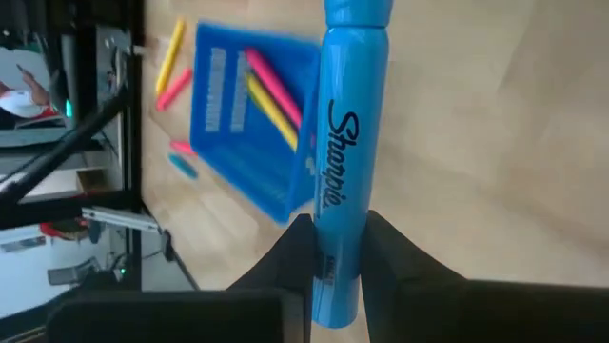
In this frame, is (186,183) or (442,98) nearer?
(442,98)

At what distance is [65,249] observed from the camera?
4.373m

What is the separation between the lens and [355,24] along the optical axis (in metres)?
0.071

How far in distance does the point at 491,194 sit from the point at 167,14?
0.473m

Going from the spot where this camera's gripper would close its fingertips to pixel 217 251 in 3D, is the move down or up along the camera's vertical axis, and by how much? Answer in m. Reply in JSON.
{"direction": "down", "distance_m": 0.084}

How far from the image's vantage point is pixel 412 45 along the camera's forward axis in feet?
0.601

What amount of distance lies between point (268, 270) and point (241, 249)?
315 millimetres

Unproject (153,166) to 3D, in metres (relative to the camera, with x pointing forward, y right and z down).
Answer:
(0.577, -0.276, -0.015)

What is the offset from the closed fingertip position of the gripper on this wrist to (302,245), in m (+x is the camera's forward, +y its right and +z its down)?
(-0.031, -0.010, -0.001)

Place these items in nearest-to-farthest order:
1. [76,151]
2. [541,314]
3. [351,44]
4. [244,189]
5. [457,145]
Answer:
[541,314] → [351,44] → [457,145] → [244,189] → [76,151]

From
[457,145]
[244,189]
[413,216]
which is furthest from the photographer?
[244,189]

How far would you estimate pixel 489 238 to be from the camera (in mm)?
164

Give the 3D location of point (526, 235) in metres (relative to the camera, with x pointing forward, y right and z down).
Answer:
(0.151, 0.112, 0.030)

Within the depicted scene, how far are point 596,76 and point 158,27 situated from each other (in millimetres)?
523

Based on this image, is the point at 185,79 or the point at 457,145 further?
the point at 185,79

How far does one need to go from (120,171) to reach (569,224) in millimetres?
763

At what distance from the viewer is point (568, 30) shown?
0.432 feet

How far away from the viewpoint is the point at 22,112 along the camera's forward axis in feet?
10.166

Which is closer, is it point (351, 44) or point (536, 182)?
point (351, 44)

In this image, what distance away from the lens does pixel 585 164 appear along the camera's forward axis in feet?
0.435

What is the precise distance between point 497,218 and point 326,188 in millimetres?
123

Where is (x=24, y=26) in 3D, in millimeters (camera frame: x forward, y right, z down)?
(453, -408, -218)

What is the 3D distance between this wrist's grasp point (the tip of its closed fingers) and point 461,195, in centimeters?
10.2

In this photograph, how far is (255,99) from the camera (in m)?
0.289

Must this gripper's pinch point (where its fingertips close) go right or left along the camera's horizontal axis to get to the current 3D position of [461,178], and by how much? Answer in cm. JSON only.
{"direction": "right", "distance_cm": 7.9}

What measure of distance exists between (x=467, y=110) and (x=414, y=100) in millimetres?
32

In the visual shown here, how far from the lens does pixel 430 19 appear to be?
173 mm
